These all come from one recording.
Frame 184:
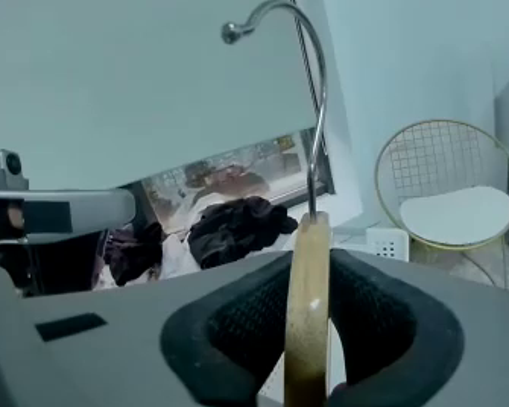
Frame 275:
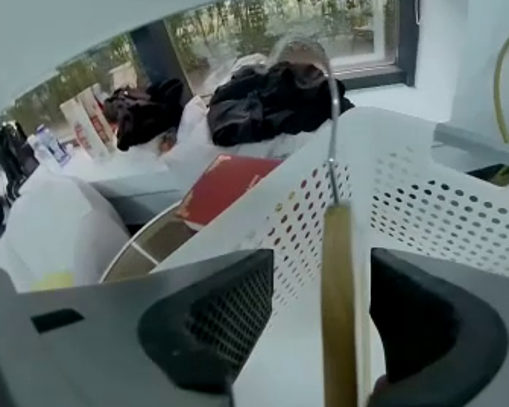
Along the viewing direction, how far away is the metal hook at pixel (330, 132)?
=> 19.7 cm
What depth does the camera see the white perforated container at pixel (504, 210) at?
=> 13.5 cm
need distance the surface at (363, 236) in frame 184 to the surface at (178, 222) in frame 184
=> 105.5 cm
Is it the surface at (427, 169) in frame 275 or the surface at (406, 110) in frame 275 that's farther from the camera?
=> the surface at (406, 110) in frame 275
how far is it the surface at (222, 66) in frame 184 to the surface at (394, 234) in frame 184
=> 83.8 cm
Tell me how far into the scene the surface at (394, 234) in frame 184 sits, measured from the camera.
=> 42.1 cm
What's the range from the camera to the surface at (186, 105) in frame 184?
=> 85.5 cm
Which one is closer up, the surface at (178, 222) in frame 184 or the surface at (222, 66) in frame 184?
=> the surface at (222, 66) in frame 184
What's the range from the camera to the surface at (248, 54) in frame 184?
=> 80.8 cm
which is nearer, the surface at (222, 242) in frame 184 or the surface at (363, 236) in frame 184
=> the surface at (363, 236) in frame 184
